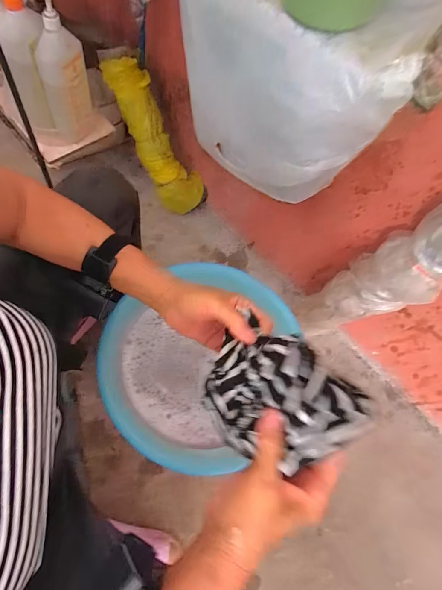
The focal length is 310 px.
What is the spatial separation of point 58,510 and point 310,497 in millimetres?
317

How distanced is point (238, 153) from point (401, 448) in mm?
802

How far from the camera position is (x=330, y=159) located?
54.5 centimetres

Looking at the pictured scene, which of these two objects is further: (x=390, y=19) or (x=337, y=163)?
(x=337, y=163)

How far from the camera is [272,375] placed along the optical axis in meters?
0.26

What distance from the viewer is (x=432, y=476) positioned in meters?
0.80

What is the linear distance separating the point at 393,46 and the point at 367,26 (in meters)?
0.04

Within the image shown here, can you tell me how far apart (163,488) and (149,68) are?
1.03 m

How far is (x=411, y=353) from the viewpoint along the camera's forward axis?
78.1cm

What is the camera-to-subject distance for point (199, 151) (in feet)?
2.93

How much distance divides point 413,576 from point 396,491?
16.6 centimetres

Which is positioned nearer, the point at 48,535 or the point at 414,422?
the point at 48,535

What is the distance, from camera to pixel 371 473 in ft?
2.60

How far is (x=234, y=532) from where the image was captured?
228 mm

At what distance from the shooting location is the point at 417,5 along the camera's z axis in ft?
1.31

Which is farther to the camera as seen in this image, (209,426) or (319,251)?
(319,251)

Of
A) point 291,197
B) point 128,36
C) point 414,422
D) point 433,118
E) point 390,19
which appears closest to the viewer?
point 390,19

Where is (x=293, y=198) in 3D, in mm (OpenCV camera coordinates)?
(132, -189, 642)

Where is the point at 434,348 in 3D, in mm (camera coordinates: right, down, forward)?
(442, 118, 732)

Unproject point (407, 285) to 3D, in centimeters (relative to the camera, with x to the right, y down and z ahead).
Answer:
(30.3, -1.4, 57.2)

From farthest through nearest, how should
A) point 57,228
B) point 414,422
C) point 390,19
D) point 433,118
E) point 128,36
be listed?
point 414,422
point 128,36
point 433,118
point 390,19
point 57,228

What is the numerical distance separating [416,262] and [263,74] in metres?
0.37

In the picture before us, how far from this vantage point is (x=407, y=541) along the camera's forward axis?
0.75 meters
